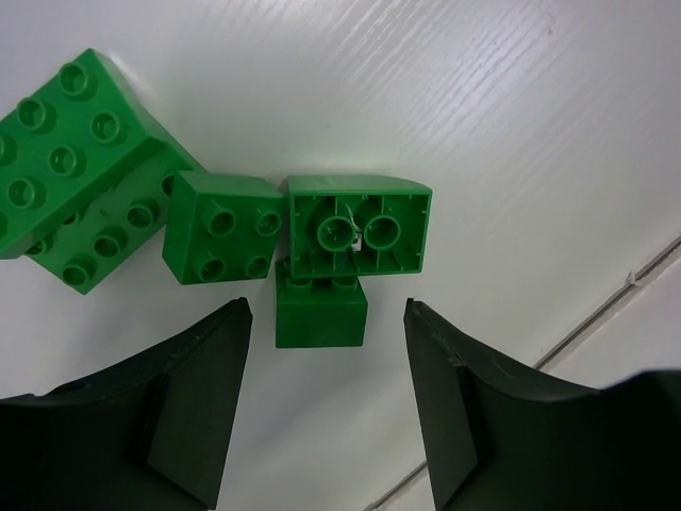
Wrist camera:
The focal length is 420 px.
What's the actual width across the square green lego at (222, 242)?
Answer: 1.4 in.
Which one's nearer, the large green lego at (75, 148) or the upside-down green lego at (359, 227)?
Answer: The large green lego.
Along the viewing direction, how far away is the small green lego at (320, 311)?
Answer: 5.5 in.
